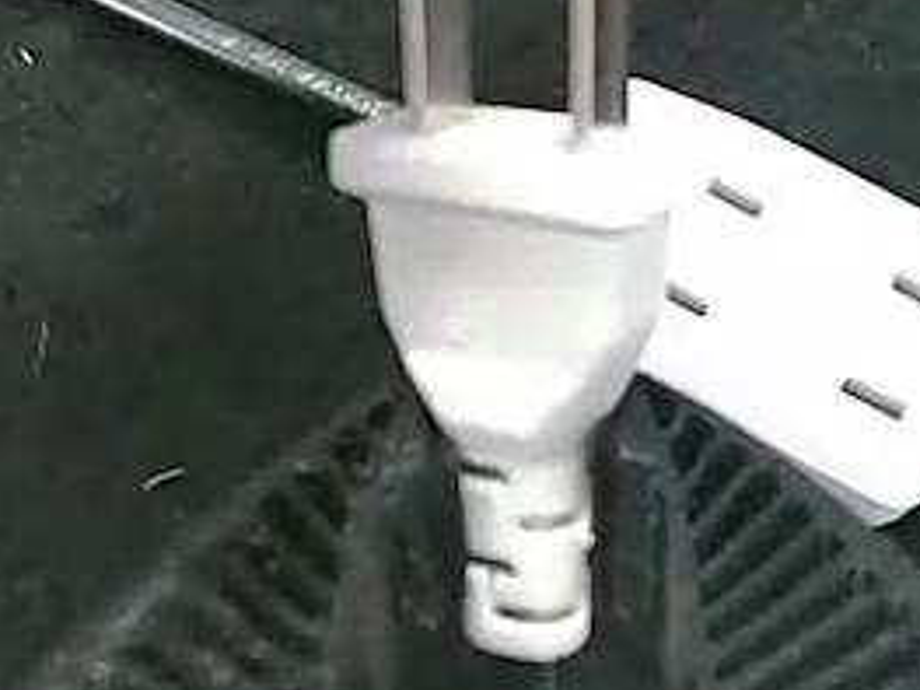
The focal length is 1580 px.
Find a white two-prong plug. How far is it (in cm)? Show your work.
Pixel: (494, 222)
Edge pixels: (380, 299), (664, 242)
Apparent span = √((664 − 380)² + (299 − 242)²) = 290 px
True span ≈ 2.2 cm
Distance from the camera = focal length × true span ÷ apparent span = 1580 × 2.2 ÷ 290 = 12.0 cm
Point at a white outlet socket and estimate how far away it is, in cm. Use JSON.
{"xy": [841, 327], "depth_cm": 15.2}
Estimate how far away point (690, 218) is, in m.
0.155
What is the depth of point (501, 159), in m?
0.115
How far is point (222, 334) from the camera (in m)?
0.171
